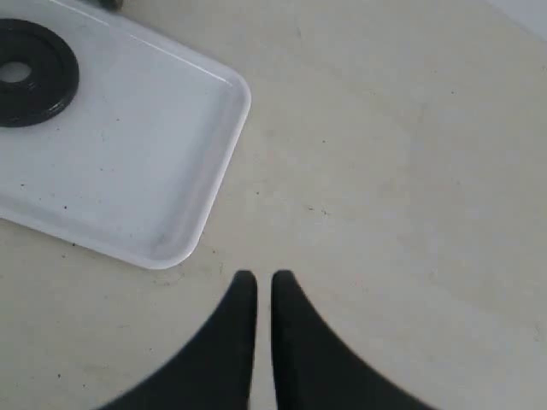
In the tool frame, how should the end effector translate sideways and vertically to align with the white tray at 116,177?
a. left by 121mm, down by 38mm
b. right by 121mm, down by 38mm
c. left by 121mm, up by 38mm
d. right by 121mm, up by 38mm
a.
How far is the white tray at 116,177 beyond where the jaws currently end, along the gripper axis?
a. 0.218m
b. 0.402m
a.
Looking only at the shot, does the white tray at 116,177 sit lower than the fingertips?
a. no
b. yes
a.
